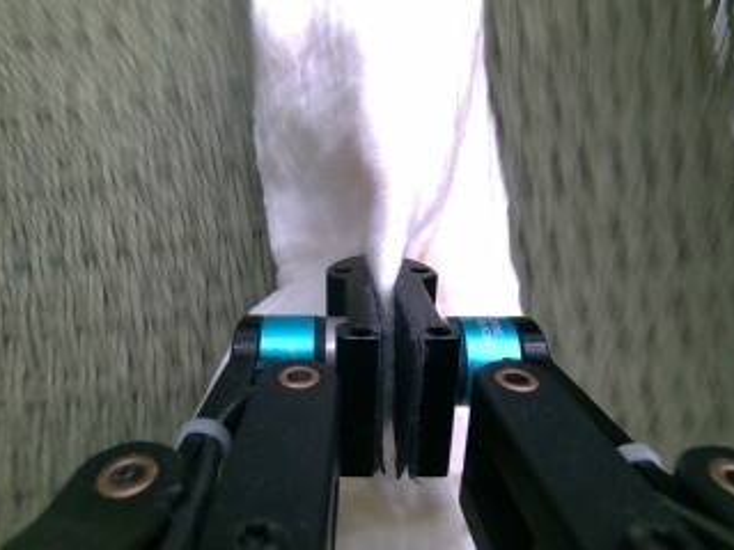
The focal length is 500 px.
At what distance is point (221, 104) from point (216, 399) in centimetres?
11.1

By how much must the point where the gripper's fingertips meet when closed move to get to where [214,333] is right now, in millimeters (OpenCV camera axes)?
(-46, 10, 33)

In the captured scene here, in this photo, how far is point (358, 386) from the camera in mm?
82

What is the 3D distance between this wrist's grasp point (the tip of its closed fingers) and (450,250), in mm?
38

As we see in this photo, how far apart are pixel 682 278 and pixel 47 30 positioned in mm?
214

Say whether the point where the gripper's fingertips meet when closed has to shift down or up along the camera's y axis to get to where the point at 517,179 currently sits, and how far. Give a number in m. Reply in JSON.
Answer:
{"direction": "up", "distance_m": 0.037}

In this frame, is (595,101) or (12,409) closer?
(12,409)

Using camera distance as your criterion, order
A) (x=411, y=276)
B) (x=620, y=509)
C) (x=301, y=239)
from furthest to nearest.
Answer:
(x=301, y=239), (x=411, y=276), (x=620, y=509)

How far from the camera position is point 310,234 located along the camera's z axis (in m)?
0.132

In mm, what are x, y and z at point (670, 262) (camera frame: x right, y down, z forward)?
(93, -4, 160)

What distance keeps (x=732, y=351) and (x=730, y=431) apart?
0.078 ft

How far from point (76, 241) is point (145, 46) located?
2.59 inches

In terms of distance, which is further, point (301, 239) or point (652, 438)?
point (652, 438)

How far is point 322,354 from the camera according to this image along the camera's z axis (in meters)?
0.083

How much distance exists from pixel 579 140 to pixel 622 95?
0.84 inches

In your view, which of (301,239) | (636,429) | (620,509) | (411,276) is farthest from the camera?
(636,429)

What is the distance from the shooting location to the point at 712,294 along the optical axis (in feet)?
0.524

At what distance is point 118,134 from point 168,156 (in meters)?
0.018

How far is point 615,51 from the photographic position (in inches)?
6.52

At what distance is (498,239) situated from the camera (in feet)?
0.500

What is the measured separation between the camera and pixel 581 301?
15.7 centimetres

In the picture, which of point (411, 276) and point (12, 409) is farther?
point (12, 409)

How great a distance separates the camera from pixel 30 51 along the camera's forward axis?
14.9cm

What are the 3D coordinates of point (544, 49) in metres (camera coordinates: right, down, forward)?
(0.057, -0.072, 0.164)

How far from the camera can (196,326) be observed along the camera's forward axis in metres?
0.146

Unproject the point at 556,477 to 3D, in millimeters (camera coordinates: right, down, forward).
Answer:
(20, 22, 56)

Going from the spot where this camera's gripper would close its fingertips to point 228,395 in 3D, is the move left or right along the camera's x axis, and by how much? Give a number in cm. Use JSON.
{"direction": "left", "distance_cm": 2.1}
